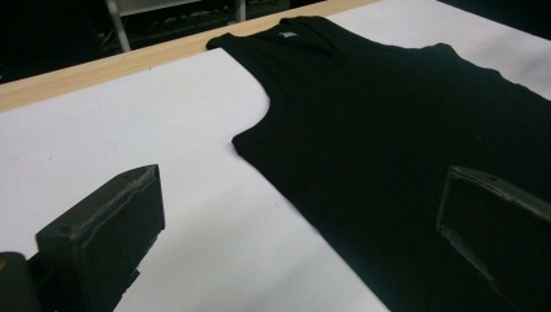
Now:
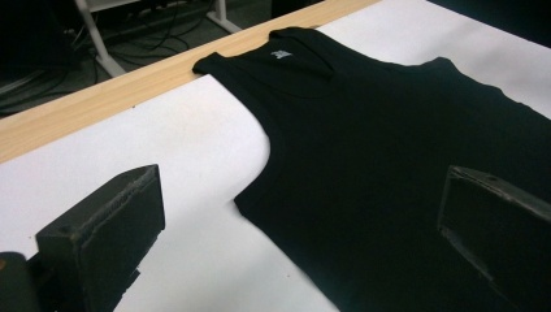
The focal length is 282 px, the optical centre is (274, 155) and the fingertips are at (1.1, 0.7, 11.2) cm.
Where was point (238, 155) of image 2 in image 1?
[240, 108]
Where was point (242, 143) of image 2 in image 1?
[245, 100]
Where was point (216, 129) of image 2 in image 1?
[223, 88]
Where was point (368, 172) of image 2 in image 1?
[361, 129]
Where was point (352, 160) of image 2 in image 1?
[347, 119]
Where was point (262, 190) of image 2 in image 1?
[259, 136]
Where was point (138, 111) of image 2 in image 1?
[154, 72]
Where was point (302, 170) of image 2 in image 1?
[297, 124]
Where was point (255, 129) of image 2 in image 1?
[258, 90]
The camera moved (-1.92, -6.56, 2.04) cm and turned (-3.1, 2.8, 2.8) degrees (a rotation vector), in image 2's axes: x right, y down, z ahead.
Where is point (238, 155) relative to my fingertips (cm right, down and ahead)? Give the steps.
Same point in image 1: (240, 108)
Lens distortion: small
Without the rotation = (240, 108) rotated by (3.1, -2.8, -2.8) degrees = (223, 94)
Parallax in y = 94 - 155 = -61 px
Pixels from centre = 94 - 155 = -61 px
Depth = (focal length · move down - pixels from centre · move ahead) / parallax = (282 · (-6.56) - (-61) · 2.04) / (-61) = (-1849.92 - (-124.44)) / (-61) = -1725.48 / (-61) = 28.3 cm
Right of the camera = (x - centre x) · depth / focal length = (238 - 274) · 28.3 / 282 = -3.6 cm
Down from the camera = (y - centre y) · depth / focal length = (155 - 155) · 28.3 / 282 = 0.0 cm
From the fingertips = (right, down, depth) - fingertips = (-3.6, 0.0, 28.3) - (1.1, 0.7, 11.2) = (-4.7, -0.7, 17.1) cm
Would the fingertips close on that exact spot? no
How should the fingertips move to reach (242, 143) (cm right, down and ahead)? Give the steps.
Same point in image 1: (245, 100)
Lens distortion: small
Without the rotation = (245, 100) rotated by (3.1, -2.8, -2.8) degrees = (227, 85)
Parallax in y = 85 - 143 = -58 px
Pixels from centre = 85 - 155 = -70 px
Depth = (focal length · move down - pixels from centre · move ahead) / parallax = (282 · (-6.56) - (-70) · 2.04) / (-58) = (-1849.92 - (-142.8)) / (-58) = -1707.12 / (-58) = 29.4 cm
Right of the camera = (x - centre x) · depth / focal length = (242 - 274) · 29.4 / 282 = -3.3 cm
Down from the camera = (y - centre y) · depth / focal length = (143 - 155) · 29.4 / 282 = -1.3 cm
From the fingertips = (right, down, depth) - fingertips = (-3.3, -1.3, 29.4) - (1.1, 0.7, 11.2) = (-4.4, -2.0, 18.2) cm
Would the fingertips close on that exact spot? no
